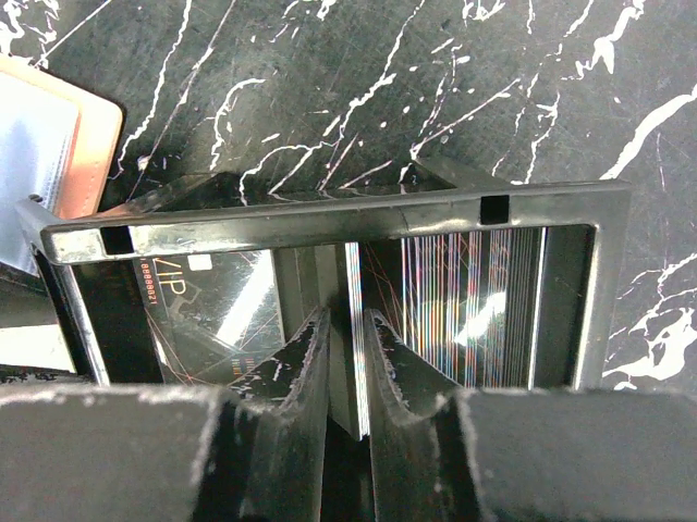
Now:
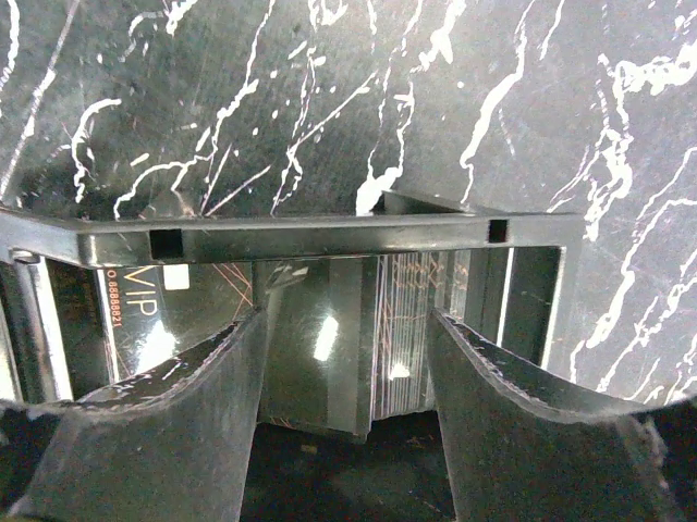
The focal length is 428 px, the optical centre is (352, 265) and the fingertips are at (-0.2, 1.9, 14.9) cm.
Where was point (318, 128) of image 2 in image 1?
[447, 129]
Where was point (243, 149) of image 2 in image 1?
[368, 141]
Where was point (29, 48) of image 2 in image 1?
[197, 25]
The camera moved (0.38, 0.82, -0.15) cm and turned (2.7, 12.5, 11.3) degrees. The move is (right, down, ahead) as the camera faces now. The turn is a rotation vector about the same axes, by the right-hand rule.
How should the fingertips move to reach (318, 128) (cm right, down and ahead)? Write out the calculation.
Match in image 1: (447, 129)
Lens distortion: small
Without the rotation = (447, 129) rotated by (-2.7, -12.5, -11.3) degrees = (327, 147)
Disparity in y = 147 − 128 = 19 px
Pixels from centre = 147 − 265 = -118 px
Depth = (focal length × move down − pixels from centre × move ahead) ÷ disparity = (428 × 0.82 − (-118) × (-0.15)) ÷ 19 = (350.96 − 17.7) ÷ 19 = 333.26 ÷ 19 = 17.5 cm
Right of the camera = (x − centre x) × depth ÷ focal length = (318 − 352) × 17.5 ÷ 428 = -1.4 cm
Down from the camera = (y − centre y) × depth ÷ focal length = (128 − 265) × 17.5 ÷ 428 = -5.6 cm
From the fingertips = (right, down, depth) − fingertips = (-1.4, -5.6, 17.5) − (-0.2, 1.9, 14.9) = (-1.2, -7.5, 2.6) cm
Between the fingers? no
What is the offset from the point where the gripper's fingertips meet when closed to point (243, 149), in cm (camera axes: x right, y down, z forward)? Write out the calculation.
Match in image 1: (368, 141)
Lens distortion: small
Without the rotation = (368, 141) rotated by (-2.7, -12.5, -11.3) degrees = (252, 169)
Disparity in y = 169 − 149 = 20 px
Pixels from centre = 169 − 265 = -96 px
Depth = (focal length × move down − pixels from centre × move ahead) ÷ disparity = (428 × 0.82 − (-96) × (-0.15)) ÷ 20 = (350.96 − 14.4) ÷ 20 = 336.56 ÷ 20 = 16.8 cm
Right of the camera = (x − centre x) × depth ÷ focal length = (243 − 352) × 16.8 ÷ 428 = -4.3 cm
Down from the camera = (y − centre y) × depth ÷ focal length = (149 − 265) × 16.8 ÷ 428 = -4.6 cm
From the fingertips = (right, down, depth) − fingertips = (-4.3, -4.6, 16.8) − (-0.2, 1.9, 14.9) = (-4.1, -6.5, 1.9) cm
Between the fingers? no
